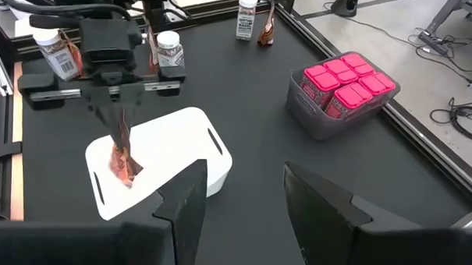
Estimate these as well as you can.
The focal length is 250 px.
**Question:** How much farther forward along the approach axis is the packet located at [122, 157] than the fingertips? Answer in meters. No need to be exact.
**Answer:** 0.17 m

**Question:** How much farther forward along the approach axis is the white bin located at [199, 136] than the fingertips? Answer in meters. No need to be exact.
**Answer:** 0.30 m

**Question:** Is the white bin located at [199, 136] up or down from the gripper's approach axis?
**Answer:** down

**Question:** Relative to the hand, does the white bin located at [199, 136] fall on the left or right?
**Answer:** left

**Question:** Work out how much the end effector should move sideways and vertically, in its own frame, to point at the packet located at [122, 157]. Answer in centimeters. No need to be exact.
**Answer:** 13 cm to the left; 8 cm down

